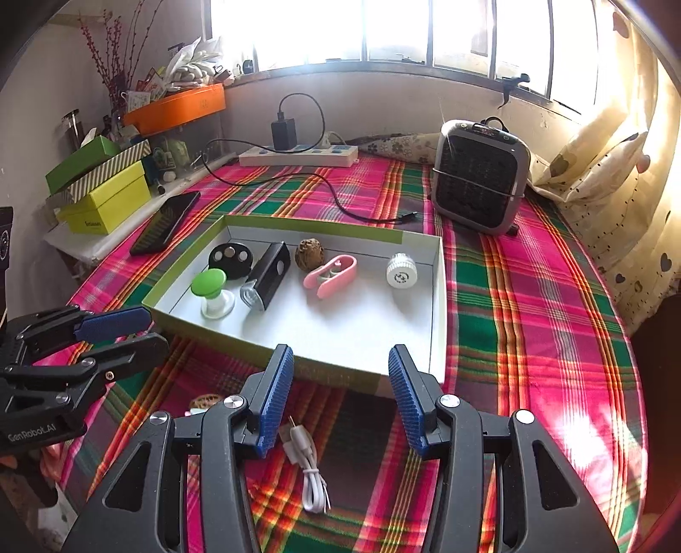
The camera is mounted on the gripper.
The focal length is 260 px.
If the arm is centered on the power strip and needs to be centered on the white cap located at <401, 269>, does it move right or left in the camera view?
right
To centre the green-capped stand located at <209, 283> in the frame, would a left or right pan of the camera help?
left
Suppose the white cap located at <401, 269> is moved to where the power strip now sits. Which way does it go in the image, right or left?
left
